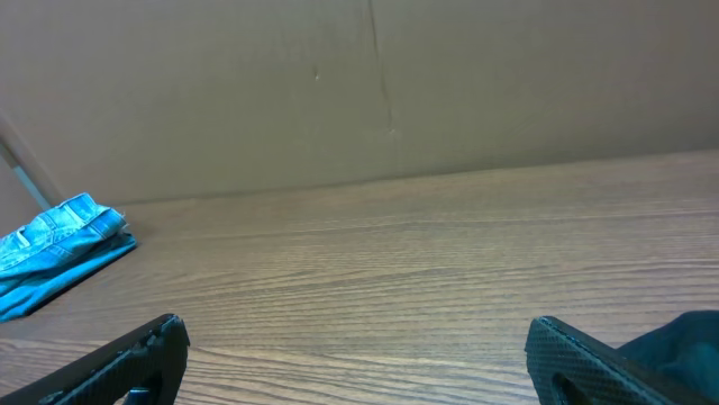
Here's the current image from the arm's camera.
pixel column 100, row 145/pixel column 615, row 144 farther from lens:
Pixel column 100, row 145
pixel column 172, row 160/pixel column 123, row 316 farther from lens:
Pixel column 172, row 160
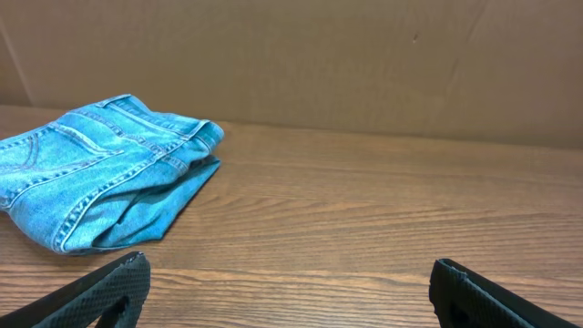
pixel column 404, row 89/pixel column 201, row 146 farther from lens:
Pixel column 404, row 89
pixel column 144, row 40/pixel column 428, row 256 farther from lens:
Pixel column 144, row 40
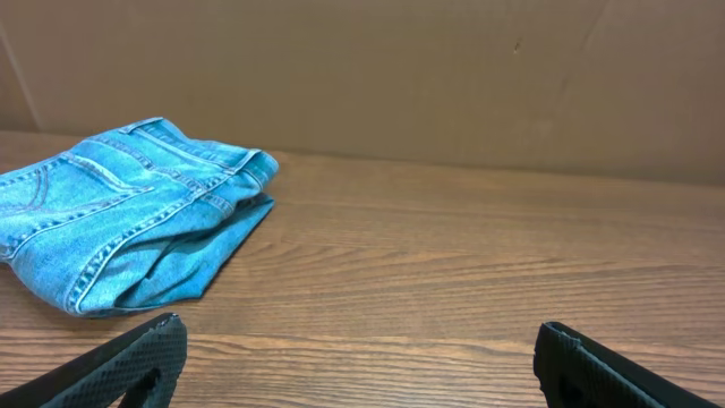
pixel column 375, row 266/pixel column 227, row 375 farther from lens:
Pixel column 375, row 266
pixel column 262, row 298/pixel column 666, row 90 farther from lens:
Pixel column 666, row 90
